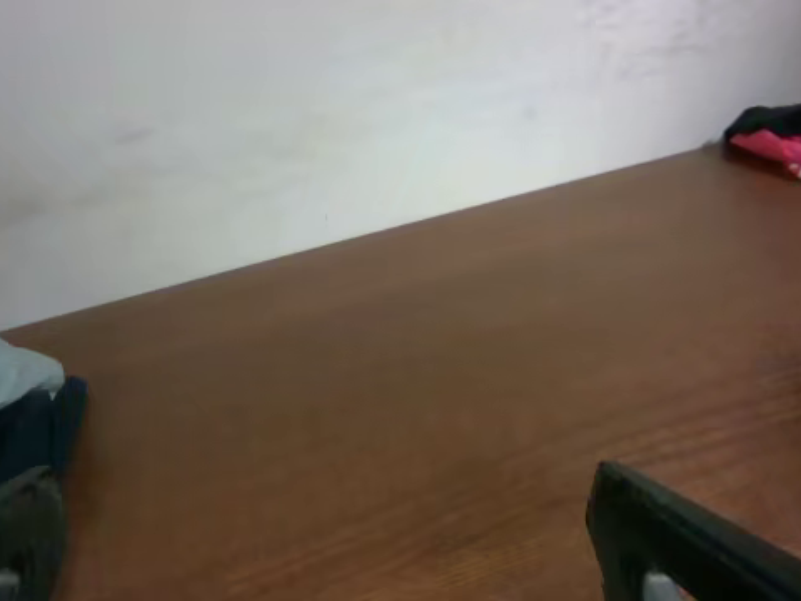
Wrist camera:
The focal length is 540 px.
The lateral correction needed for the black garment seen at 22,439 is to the left.
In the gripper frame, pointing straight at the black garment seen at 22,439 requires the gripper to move down.
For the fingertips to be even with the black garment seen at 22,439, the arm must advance 0.20 m.
